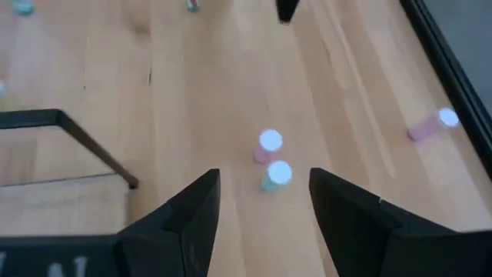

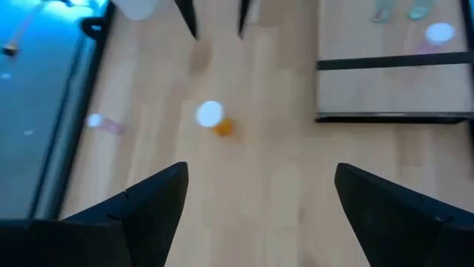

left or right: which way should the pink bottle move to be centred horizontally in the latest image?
Right

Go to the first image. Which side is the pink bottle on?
Right

